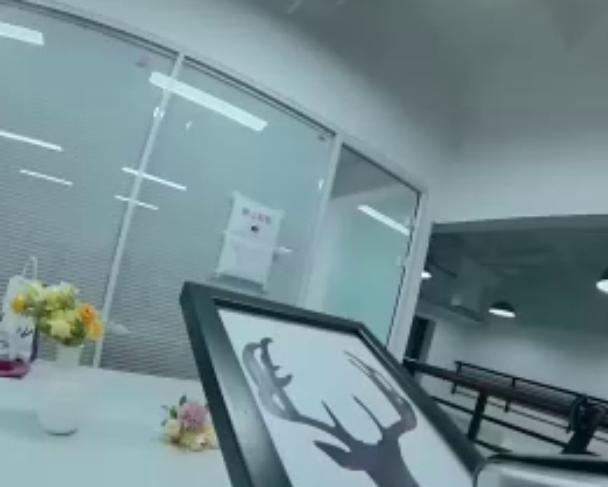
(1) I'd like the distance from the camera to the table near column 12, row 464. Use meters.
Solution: 0.42m
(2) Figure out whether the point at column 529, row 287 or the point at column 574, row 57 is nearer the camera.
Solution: the point at column 574, row 57
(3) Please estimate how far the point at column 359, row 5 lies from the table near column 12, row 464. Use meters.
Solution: 3.35m
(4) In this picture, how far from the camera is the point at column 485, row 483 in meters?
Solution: 0.14m
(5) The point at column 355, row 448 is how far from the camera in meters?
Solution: 0.13m
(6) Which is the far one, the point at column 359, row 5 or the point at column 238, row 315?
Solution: the point at column 359, row 5
